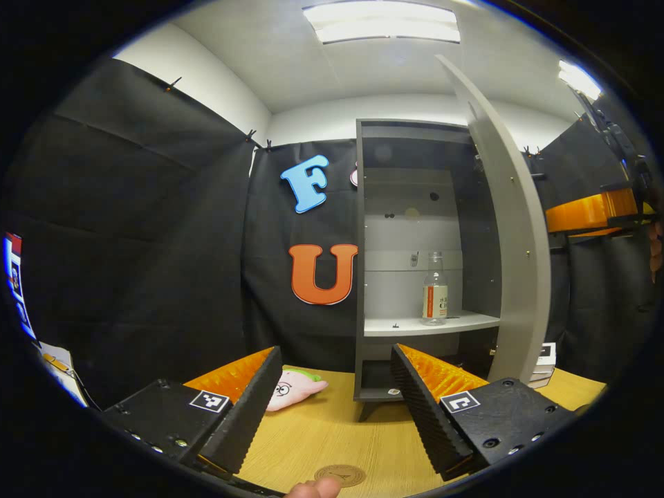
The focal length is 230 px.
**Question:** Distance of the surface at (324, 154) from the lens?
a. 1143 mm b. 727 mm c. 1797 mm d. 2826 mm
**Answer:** a.

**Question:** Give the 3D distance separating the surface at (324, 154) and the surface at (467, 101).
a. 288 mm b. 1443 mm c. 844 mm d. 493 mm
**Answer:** c.

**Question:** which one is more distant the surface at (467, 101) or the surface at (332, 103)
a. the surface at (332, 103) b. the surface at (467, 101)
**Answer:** a.

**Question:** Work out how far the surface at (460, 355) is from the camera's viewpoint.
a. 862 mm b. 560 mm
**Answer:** b.

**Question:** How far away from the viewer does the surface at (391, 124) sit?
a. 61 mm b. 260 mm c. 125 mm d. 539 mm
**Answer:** d.

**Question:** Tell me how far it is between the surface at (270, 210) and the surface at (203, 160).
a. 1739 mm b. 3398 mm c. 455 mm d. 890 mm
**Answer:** c.

